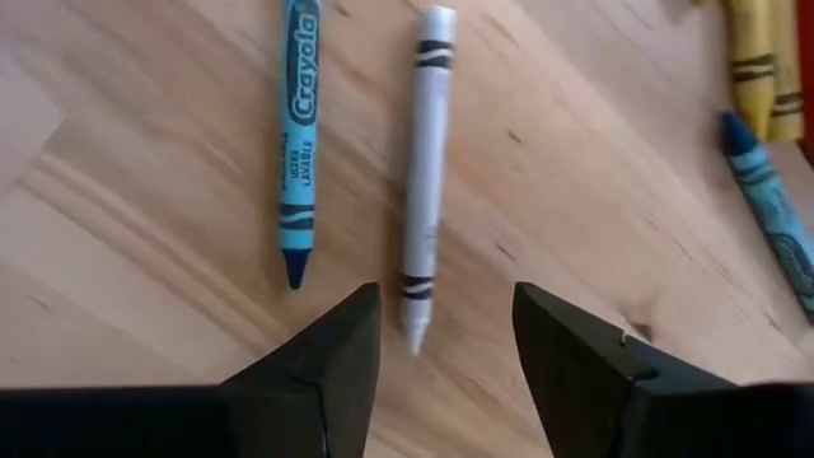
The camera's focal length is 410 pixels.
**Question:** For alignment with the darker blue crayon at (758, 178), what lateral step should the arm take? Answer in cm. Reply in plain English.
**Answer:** In the left-right direction, the darker blue crayon at (758, 178) is displaced from the claw by 9.9 centimetres to the right.

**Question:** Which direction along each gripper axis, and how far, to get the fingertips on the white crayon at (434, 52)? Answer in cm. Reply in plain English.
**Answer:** The hand-frame displacement from the fingertips to the white crayon at (434, 52) is 0.6 centimetres to the left, 6.1 centimetres up and 2.2 centimetres forward.

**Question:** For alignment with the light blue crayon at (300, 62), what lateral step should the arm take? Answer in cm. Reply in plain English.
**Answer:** In the left-right direction, the light blue crayon at (300, 62) is displaced from the claw by 3.9 centimetres to the left.

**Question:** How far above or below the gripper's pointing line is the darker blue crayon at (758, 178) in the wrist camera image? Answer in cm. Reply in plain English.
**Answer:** On the wrist cam picture, the darker blue crayon at (758, 178) is away from where the fingers aim, vertically, by 2.4 centimetres up.

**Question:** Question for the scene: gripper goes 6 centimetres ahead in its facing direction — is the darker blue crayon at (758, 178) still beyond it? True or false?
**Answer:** False

